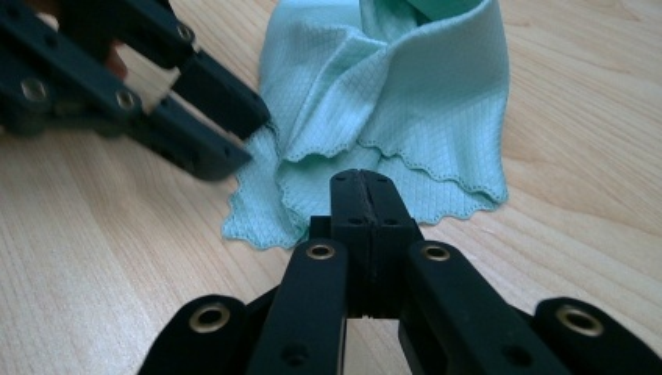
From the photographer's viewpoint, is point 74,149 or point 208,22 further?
point 208,22

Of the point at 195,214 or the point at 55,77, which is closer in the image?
the point at 55,77

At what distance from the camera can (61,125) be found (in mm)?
102

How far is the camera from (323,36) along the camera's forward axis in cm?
15.5

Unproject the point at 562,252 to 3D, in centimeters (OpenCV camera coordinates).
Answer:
(9.4, 2.6, 13.6)

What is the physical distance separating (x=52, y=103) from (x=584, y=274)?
193 millimetres

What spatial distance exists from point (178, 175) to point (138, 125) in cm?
4.0

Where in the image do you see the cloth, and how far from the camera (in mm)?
(406, 100), 159 mm

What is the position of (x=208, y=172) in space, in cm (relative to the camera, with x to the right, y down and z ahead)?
(-5.0, -0.6, 13.9)

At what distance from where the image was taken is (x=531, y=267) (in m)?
0.132

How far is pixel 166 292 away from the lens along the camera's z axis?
12.6 cm

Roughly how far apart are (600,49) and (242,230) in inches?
9.49

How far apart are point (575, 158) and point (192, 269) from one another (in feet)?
0.591

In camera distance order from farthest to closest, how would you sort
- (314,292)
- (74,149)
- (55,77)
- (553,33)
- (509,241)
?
(553,33) > (74,149) > (509,241) > (55,77) > (314,292)

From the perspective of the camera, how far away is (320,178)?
0.490 ft

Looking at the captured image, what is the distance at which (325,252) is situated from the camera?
0.074 meters

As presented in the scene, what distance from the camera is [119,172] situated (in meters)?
0.156

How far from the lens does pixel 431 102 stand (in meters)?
0.161
